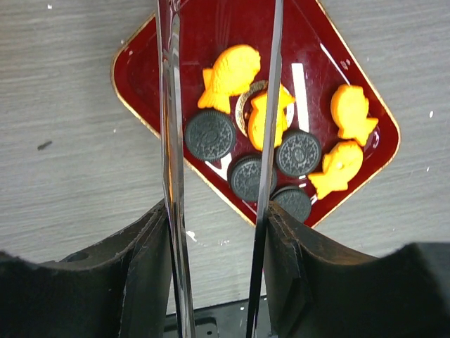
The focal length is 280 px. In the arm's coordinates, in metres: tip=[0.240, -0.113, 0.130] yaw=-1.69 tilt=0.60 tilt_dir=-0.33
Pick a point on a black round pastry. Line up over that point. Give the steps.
Black round pastry: pixel (209, 133)
Where the gripper would land: (204, 158)
Offset right in the picture: about 0.005 m
Offset up in the picture: about 0.023 m
Picture right, in the arm's axes = (cos(yaw), sin(yaw)) = (cos(-1.69), sin(-1.69)) = (-0.119, -0.993)
Picture up, in the arm's axes = (-sin(yaw), cos(yaw)) = (0.993, -0.119)
Move = offset right * picture right + offset up * picture up = 0.005 * (-0.119, -0.993) + 0.023 * (0.993, -0.119) = (0.022, -0.008) m
Goal = tip + move = (0.240, -0.113) + (0.022, -0.008) = (0.262, -0.121) m
Distance to move = sqrt(0.022^2 + (-0.008)^2) = 0.023 m
Lined up before the move (within 0.02 m)? 0.023 >= 0.02, so no
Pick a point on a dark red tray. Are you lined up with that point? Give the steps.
Dark red tray: pixel (214, 26)
Where the gripper would land: (204, 158)
Offset right in the picture: about 0.011 m
Offset up in the picture: about 0.109 m
Picture right, in the arm's axes = (cos(yaw), sin(yaw)) = (cos(-1.69), sin(-1.69)) = (-0.119, -0.993)
Picture up, in the arm's axes = (-sin(yaw), cos(yaw)) = (0.993, -0.119)
Move = offset right * picture right + offset up * picture up = 0.011 * (-0.119, -0.993) + 0.109 * (0.993, -0.119) = (0.107, -0.024) m
Goal = tip + move = (0.240, -0.113) + (0.107, -0.024) = (0.347, -0.137) m
Distance to move = sqrt(0.107^2 + (-0.024)^2) = 0.110 m
Lined up (within 0.02 m)? 0.110 >= 0.02, so no
